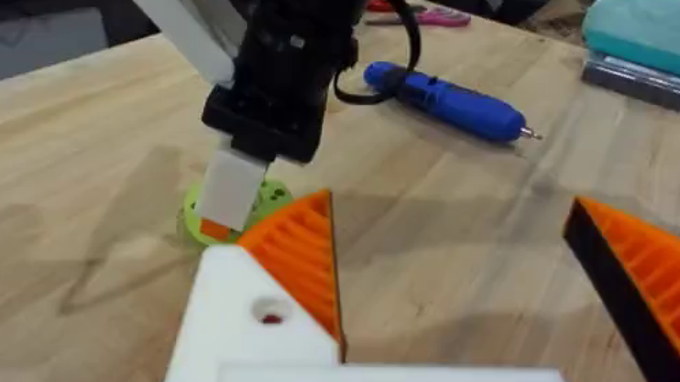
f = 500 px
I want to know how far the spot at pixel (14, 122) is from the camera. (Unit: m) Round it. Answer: About 0.50 m.
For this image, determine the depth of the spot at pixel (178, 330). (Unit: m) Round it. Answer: About 0.33 m.
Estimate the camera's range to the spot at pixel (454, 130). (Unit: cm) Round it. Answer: About 59 cm.
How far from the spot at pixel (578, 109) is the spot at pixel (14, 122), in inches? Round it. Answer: About 27 in.
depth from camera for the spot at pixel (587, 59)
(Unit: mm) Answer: About 752 mm.
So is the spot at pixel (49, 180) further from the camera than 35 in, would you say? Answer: Nope.
